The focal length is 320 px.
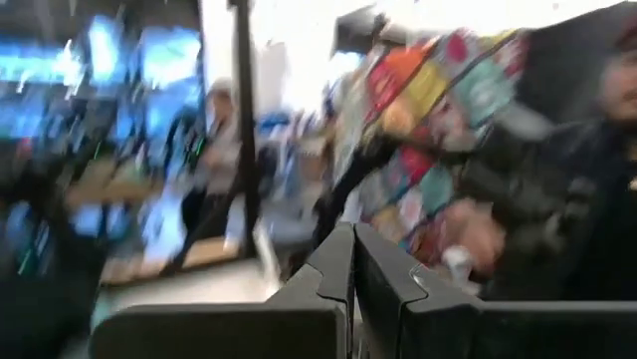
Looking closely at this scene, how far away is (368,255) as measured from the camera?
0.081m

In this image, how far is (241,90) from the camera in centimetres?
75.7

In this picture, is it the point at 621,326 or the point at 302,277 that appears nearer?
the point at 621,326

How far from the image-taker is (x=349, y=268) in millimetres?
73

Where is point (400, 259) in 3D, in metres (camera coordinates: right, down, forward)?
(0.019, 0.018, 0.076)

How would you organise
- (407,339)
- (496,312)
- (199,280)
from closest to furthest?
(496,312) < (407,339) < (199,280)

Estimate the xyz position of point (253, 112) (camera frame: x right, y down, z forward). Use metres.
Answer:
(-0.165, -0.171, 0.780)

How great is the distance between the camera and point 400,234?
2696 mm

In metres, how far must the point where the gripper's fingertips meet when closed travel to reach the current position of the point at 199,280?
0.777

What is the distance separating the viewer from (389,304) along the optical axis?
6.5cm

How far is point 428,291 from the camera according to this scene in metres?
0.061

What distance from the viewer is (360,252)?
0.285ft

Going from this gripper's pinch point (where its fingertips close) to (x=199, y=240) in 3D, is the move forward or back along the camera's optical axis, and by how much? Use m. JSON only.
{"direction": "forward", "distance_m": 0.723}

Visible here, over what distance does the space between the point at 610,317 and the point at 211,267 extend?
0.886 meters

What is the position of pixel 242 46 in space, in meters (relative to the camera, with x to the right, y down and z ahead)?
(-0.181, -0.313, 0.736)

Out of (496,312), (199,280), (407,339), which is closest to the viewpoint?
(496,312)

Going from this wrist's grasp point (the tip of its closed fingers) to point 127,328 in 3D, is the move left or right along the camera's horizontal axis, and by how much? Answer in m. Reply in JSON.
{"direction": "left", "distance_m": 0.032}

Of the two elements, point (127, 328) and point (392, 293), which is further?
point (392, 293)

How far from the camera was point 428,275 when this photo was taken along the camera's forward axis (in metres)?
0.068

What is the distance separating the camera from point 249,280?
789 mm

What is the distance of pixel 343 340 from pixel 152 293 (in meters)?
0.811

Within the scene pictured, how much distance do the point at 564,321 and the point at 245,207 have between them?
2.723 feet

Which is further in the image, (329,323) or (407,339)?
(407,339)

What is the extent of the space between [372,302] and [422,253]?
2604mm

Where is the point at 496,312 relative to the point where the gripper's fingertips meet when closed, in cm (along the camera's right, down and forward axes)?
(0.9, -0.5, -7.5)

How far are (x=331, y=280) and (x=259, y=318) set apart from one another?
33 mm

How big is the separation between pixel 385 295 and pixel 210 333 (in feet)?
0.138
